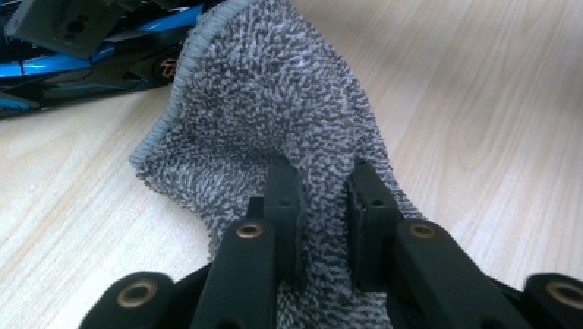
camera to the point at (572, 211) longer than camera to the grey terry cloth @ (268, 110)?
Yep
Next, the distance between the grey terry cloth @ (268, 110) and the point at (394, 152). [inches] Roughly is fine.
4
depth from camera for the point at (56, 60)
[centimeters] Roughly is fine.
13
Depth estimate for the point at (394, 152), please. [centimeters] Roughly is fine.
16
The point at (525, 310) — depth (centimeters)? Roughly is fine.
6
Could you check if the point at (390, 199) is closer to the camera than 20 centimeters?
Yep
